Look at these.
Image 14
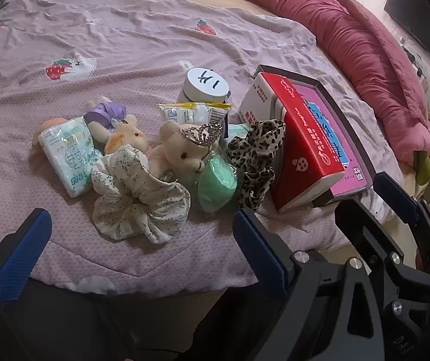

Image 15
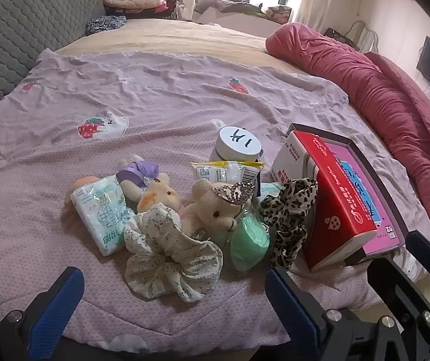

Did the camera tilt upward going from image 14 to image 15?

yes

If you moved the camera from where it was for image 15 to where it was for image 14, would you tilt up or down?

down

